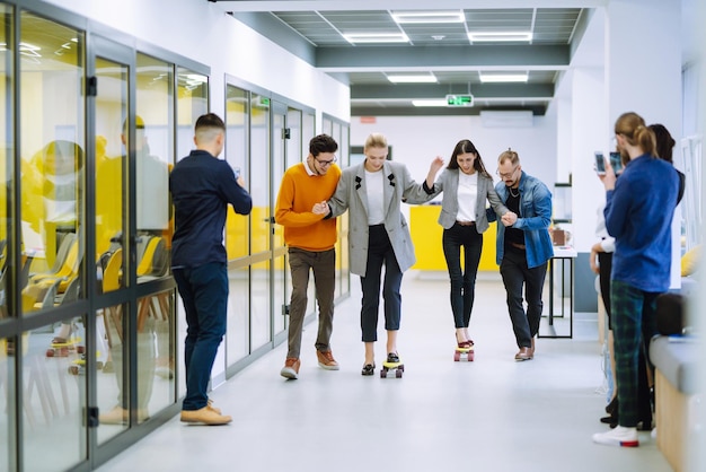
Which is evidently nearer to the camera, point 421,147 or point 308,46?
point 308,46

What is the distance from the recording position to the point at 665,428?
455 centimetres

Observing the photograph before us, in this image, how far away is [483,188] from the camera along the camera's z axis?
23.1ft

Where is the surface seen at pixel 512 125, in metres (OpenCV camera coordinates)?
(3.29, -2.27, 19.22)

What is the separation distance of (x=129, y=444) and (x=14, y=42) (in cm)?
221

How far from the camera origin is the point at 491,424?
532 cm

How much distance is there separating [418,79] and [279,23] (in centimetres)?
606

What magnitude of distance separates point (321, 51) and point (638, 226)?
21.7 ft

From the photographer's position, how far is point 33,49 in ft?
14.7

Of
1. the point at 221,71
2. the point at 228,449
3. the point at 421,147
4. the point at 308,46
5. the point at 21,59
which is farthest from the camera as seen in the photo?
the point at 421,147

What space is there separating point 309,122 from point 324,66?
989 millimetres

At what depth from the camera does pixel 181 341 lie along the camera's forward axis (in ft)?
18.7

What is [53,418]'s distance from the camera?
4324 millimetres

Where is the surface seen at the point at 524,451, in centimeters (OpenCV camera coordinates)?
(87, 109, 474)

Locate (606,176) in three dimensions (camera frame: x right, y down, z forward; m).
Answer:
(1.34, -0.31, 4.94)

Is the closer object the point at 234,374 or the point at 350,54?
the point at 234,374

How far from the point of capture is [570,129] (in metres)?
15.1

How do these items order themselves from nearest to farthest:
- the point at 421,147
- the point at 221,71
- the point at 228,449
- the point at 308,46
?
the point at 228,449 < the point at 221,71 < the point at 308,46 < the point at 421,147

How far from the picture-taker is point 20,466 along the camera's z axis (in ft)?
12.3

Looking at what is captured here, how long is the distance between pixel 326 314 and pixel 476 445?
7.23ft

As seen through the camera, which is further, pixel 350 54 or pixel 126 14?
pixel 350 54

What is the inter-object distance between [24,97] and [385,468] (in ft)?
8.21

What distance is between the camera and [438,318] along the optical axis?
32.8ft
